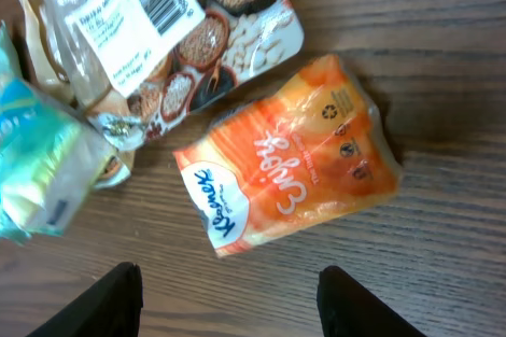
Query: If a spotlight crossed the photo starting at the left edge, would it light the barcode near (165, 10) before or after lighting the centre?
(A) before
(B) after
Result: A
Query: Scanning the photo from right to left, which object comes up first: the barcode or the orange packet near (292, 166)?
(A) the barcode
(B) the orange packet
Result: B
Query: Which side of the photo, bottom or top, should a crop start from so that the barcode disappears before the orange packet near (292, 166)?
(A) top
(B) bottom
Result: A
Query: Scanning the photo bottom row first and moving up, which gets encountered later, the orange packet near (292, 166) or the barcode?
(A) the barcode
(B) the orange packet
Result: A
